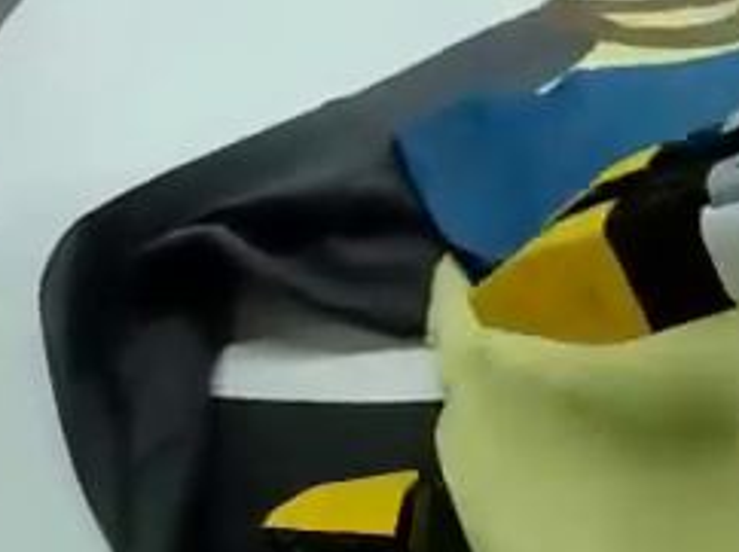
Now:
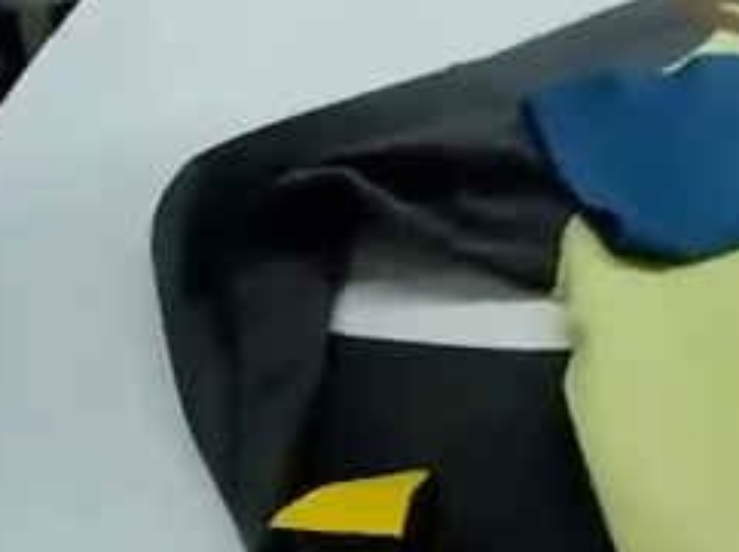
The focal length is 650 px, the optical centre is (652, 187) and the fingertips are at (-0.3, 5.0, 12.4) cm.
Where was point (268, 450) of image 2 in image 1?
[159, 520]
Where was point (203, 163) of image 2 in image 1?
[84, 227]
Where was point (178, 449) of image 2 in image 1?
[79, 522]
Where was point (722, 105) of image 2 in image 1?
[597, 123]
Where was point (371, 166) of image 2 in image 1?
[241, 221]
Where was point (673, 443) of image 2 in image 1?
[549, 491]
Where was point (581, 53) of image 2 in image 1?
[457, 78]
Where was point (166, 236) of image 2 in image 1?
[52, 306]
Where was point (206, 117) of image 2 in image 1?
[91, 175]
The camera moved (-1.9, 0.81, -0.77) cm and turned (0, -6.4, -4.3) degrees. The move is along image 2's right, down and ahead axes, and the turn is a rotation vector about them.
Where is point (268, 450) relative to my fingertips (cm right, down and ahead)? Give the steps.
In image 1: (159, 520)
Lens distortion: too large to triangulate
Estimated depth ≈ 12.9 cm
Right of the camera ≈ -9.4 cm
Down from the camera ≈ 6.5 cm
From the fingertips = (right, down, depth) - fingertips = (-9.4, 6.5, 12.9) - (-0.3, 5.0, 12.4) = (-9.1, 1.5, 0.5) cm
Between the fingers? no
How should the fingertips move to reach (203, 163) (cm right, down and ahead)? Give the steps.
In image 1: (84, 227)
Lens distortion: too large to triangulate
Estimated depth ≈ 17.5 cm
Right of the camera ≈ -14.7 cm
Down from the camera ≈ -0.8 cm
From the fingertips = (right, down, depth) - fingertips = (-14.7, -0.8, 17.5) - (-0.3, 5.0, 12.4) = (-14.4, -5.8, 5.1) cm
Between the fingers? no
